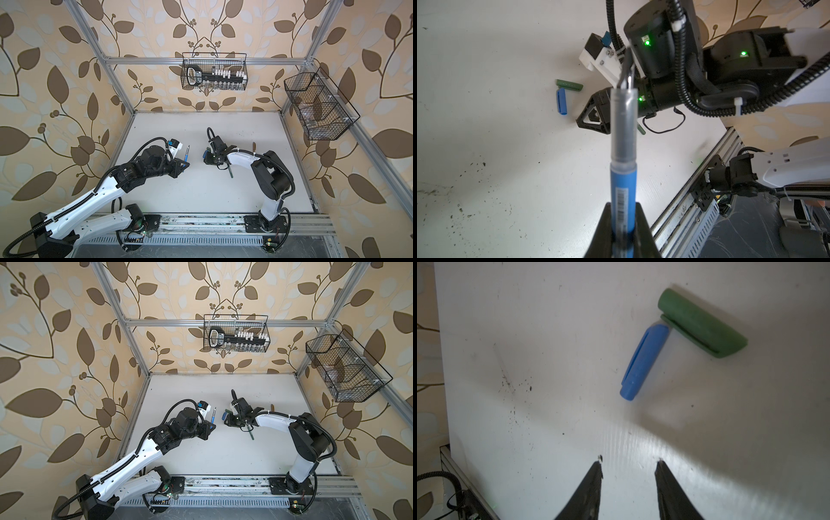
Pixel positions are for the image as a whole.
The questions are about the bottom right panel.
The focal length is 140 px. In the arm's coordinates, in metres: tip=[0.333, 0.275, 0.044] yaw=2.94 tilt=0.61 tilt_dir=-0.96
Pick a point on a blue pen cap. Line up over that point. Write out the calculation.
Blue pen cap: at (644, 362)
Spot straight below the gripper: (644, 447)
Error right in the picture: about 0.005 m
Error up in the picture: about 0.066 m
Picture right, in the arm's axes = (cos(yaw), sin(yaw)) = (cos(2.94), sin(2.94)) = (-0.980, 0.200)
Picture up, in the arm's axes = (-sin(yaw), cos(yaw)) = (-0.200, -0.980)
Move = error right * picture right + error up * picture up = 0.005 * (-0.980, 0.200) + 0.066 * (-0.200, -0.980) = (-0.018, -0.064) m
New position = tip + move = (0.333, 0.275) + (-0.018, -0.064) = (0.315, 0.211) m
Distance to move = sqrt((-0.018)^2 + (-0.064)^2) = 0.066 m
Already lined up (within 0.02 m)? 0.066 >= 0.02, so no
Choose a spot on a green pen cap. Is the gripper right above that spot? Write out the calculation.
Green pen cap: at (701, 322)
Spot straight below the gripper: (644, 447)
Error right in the picture: about 0.041 m
Error up in the picture: about 0.087 m
Picture right, in the arm's axes = (cos(yaw), sin(yaw)) = (cos(2.94), sin(2.94)) = (-0.980, 0.200)
Picture up, in the arm's axes = (-sin(yaw), cos(yaw)) = (-0.200, -0.980)
Move = error right * picture right + error up * picture up = 0.041 * (-0.980, 0.200) + 0.087 * (-0.200, -0.980) = (-0.058, -0.077) m
New position = tip + move = (0.333, 0.275) + (-0.058, -0.077) = (0.275, 0.198) m
Distance to move = sqrt((-0.058)^2 + (-0.077)^2) = 0.096 m
Lined up (within 0.02 m)? 0.096 >= 0.02, so no
